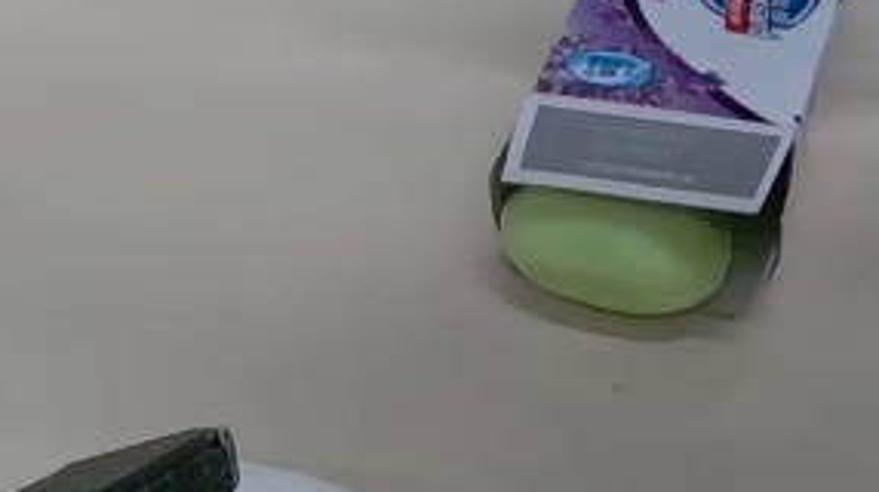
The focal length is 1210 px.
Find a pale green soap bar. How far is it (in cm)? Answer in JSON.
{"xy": [622, 256], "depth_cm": 25.6}
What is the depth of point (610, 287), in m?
0.258
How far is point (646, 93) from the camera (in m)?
0.272
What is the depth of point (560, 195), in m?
0.262
